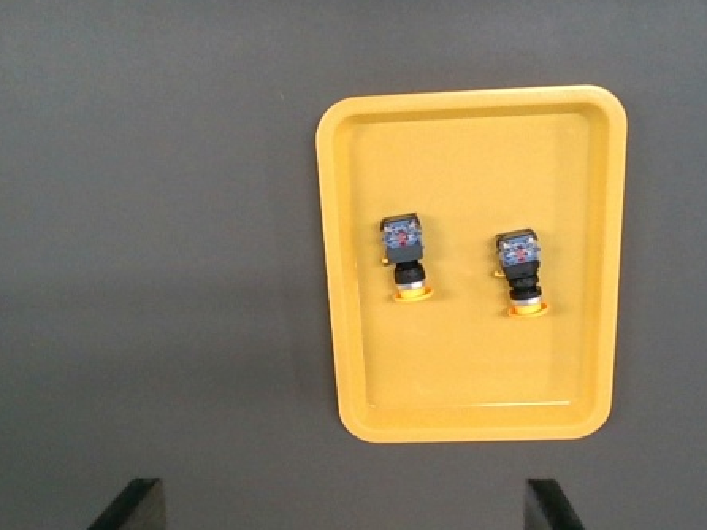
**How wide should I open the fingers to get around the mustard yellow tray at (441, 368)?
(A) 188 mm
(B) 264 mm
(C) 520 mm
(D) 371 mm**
(B)

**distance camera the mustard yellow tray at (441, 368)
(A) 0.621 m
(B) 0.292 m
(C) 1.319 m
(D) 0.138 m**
(A)

